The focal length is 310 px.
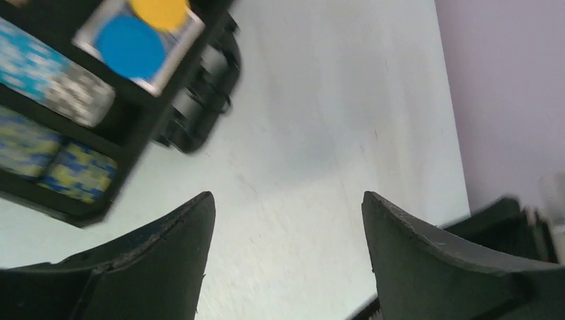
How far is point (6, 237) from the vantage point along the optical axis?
25.2 cm

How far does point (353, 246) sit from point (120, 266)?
0.47m

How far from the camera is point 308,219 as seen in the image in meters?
0.44

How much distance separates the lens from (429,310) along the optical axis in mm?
76

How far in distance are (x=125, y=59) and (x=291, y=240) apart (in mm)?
293

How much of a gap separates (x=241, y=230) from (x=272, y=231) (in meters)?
0.05

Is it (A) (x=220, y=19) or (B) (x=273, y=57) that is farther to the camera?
(B) (x=273, y=57)

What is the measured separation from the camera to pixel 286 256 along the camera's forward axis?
416mm

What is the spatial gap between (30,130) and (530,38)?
831 millimetres

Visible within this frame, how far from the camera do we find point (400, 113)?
59.5cm

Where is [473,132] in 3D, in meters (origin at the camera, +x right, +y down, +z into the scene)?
(0.474, -0.067, 0.742)

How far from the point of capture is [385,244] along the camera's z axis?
110 millimetres

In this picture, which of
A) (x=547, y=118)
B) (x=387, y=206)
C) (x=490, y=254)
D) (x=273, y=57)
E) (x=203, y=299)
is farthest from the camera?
(x=547, y=118)

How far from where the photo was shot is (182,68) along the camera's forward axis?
288 millimetres

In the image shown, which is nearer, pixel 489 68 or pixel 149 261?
pixel 149 261

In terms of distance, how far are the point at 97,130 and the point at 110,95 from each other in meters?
0.03

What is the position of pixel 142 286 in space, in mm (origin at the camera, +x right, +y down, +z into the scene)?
(-35, 32, 78)

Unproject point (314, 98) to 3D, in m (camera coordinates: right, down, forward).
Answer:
(0.049, -0.092, 0.461)

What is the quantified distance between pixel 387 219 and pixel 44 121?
0.812ft

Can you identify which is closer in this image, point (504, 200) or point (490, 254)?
point (490, 254)

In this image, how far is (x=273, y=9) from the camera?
423 millimetres

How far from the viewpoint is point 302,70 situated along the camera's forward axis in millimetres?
450

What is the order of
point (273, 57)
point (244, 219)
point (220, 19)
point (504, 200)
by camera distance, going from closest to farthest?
point (504, 200) → point (220, 19) → point (244, 219) → point (273, 57)
